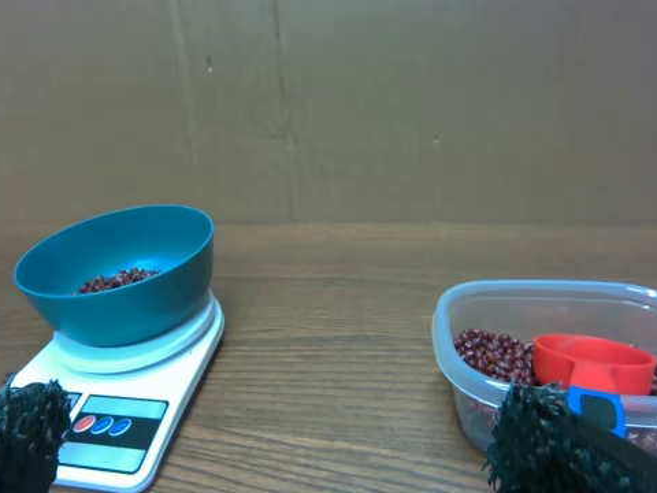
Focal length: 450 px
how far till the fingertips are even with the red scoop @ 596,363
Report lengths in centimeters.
13.0

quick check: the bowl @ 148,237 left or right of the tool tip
left

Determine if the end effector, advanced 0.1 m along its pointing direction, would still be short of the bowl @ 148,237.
yes

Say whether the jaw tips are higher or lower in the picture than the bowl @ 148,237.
lower

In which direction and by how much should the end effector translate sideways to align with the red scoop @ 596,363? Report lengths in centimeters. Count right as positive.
+17.6

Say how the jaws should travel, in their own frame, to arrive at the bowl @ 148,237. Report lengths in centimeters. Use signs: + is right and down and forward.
[-14.6, +11.4, +35.0]

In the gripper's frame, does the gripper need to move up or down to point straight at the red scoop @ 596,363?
down

